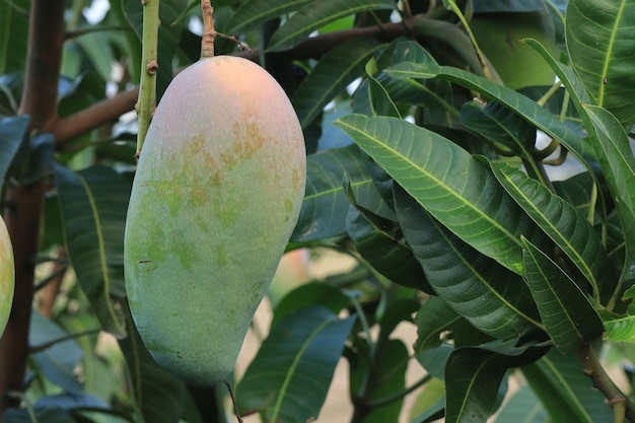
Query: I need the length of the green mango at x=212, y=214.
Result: Approximately 0.129 m.
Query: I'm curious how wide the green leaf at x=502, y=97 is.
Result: Approximately 0.034 m.
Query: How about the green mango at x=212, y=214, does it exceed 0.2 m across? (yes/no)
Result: No.
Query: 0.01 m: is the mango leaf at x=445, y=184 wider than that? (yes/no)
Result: Yes.
